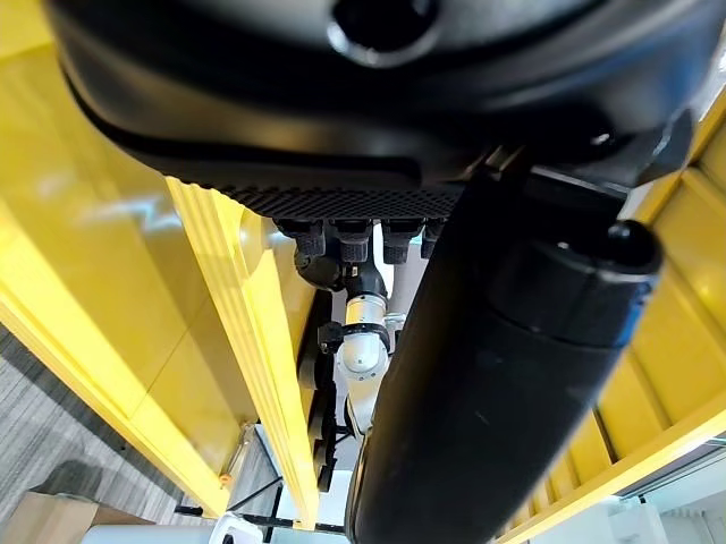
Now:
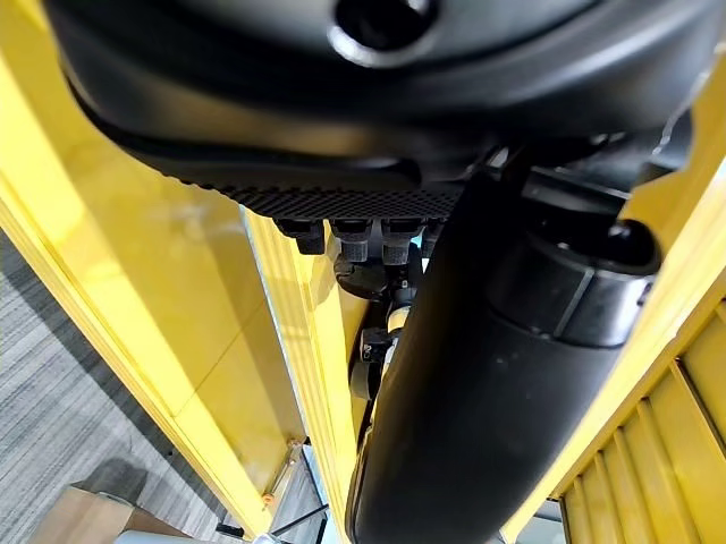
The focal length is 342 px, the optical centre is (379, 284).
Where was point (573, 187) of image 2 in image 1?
on the gripper
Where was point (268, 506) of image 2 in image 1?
[225, 484]
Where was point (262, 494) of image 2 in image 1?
[219, 475]
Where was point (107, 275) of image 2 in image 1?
[47, 292]
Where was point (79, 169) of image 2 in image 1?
[9, 189]
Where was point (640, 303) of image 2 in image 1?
on the gripper
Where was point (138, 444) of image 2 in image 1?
[91, 444]
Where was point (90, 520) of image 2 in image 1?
[56, 520]
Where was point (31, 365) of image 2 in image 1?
out of view
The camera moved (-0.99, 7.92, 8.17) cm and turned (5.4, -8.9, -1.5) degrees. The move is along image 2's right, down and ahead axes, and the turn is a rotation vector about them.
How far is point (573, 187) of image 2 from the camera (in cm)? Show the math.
Match in image 1: it moves with the camera, so can't triangulate
Depth ~ 6.4 cm
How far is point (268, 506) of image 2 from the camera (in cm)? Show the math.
Match in image 1: (225, 484)
Lens distortion: small
With the camera's turn undone = (225, 484) rotated by (-5.4, 8.9, 1.5) degrees = (273, 513)
Shift in y = 513 - 506 = 7 px, too small to triangulate
Depth ~ 117.5 cm
